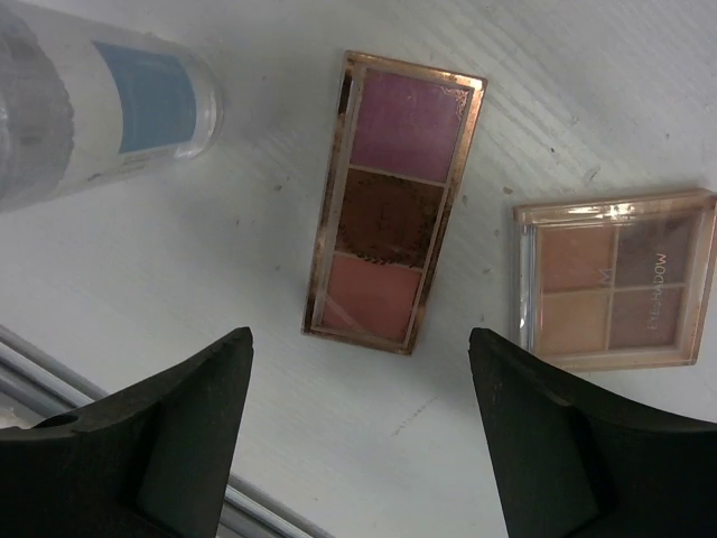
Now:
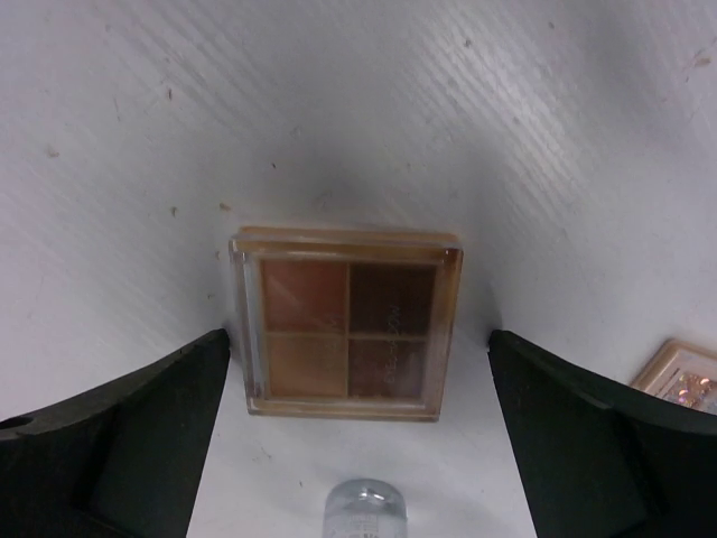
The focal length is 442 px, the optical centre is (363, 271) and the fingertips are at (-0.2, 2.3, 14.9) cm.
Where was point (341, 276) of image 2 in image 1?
[609, 236]
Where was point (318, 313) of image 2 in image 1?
[588, 272]
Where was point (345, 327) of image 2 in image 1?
[611, 282]
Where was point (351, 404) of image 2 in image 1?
[610, 355]
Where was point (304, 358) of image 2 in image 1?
[572, 315]
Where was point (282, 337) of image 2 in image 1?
[555, 298]
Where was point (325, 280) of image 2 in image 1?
[595, 242]
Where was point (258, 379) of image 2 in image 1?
[529, 339]
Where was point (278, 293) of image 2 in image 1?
[554, 258]
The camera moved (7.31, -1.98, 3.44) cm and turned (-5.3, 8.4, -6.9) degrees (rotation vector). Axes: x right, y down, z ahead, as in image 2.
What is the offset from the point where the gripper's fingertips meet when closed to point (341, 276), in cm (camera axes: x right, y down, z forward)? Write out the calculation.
Match in image 1: (609, 236)
Lens distortion: small
Corrected for the turn = (609, 236) rotated by (5.3, -8.4, 6.9) degrees = (536, 223)
Shift in x = 536 − 341 = 195 px
Pixels from centre = 536 − 363 = 173 px
Depth = (focal length × move right − pixels from centre × move ahead) / shift = (442 × 7.31 − 173 × 3.44) / 195 = (3231.02 − 595.12) / 195 = 2635.9 / 195 = 13.5 cm
Right of the camera = (x − centre x) × depth / focal length = (341 − 363) × 13.5 / 442 = -0.7 cm
Down from the camera = (y − centre y) × depth / focal length = (276 − 271) × 13.5 / 442 = 0.2 cm
From the fingertips = (right, down, depth) − fingertips = (-0.7, 0.2, 13.5) − (-0.2, 2.3, 14.9) = (-0.5, -2.1, -1.4) cm
Between the fingers? no
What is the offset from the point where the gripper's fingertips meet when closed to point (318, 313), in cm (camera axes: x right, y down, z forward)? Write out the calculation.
Match in image 1: (588, 272)
Lens distortion: small
Corrected for the turn = (588, 272) rotated by (5.3, -8.4, 6.9) degrees = (513, 254)
Shift in x = 513 − 318 = 195 px
Pixels from centre = 513 − 363 = 150 px
Depth = (focal length × move right − pixels from centre × move ahead) / shift = (442 × 7.31 − 150 × 3.44) / 195 = (3231.02 − 516) / 195 = 2715.02 / 195 = 13.9 cm
Right of the camera = (x − centre x) × depth / focal length = (318 − 363) × 13.9 / 442 = -1.4 cm
Down from the camera = (y − centre y) × depth / focal length = (313 − 271) × 13.9 / 442 = 1.3 cm
From the fingertips = (right, down, depth) − fingertips = (-1.4, 1.3, 13.9) − (-0.2, 2.3, 14.9) = (-1.2, -1.0, -1.0) cm
Between the fingers? maybe
